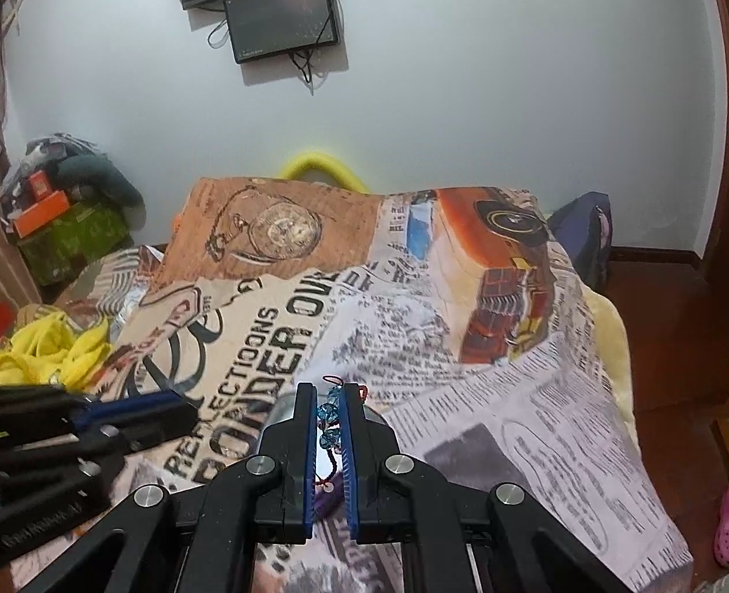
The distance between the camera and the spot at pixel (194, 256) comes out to 23.2 inches.
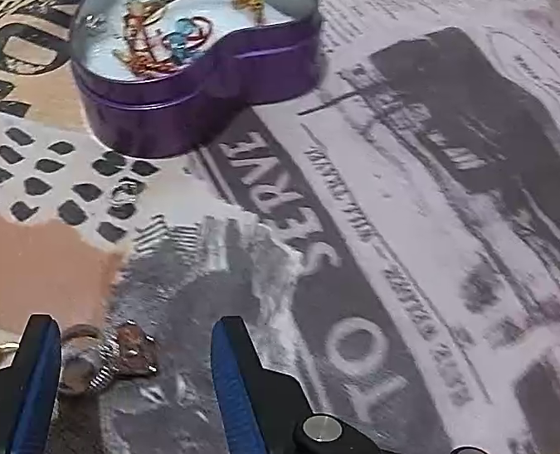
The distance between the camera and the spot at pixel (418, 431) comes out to 4.6 inches.
